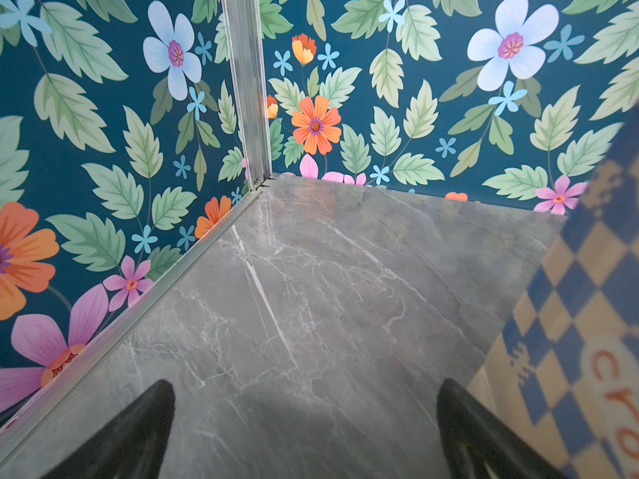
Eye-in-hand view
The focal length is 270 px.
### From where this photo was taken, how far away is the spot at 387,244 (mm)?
326 millimeters

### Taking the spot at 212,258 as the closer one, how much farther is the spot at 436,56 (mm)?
65 millimeters

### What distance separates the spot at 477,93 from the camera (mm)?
370 millimeters

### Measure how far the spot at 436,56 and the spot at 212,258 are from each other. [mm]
374 millimeters

